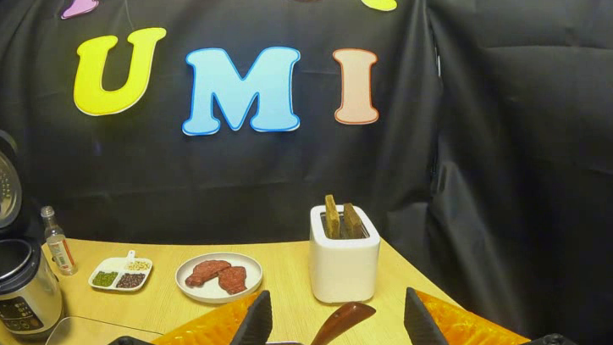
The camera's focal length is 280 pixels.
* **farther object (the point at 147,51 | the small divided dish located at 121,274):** the point at 147,51
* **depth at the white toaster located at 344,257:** 0.436 m
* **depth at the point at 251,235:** 0.857 m
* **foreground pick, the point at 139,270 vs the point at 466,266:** the point at 139,270
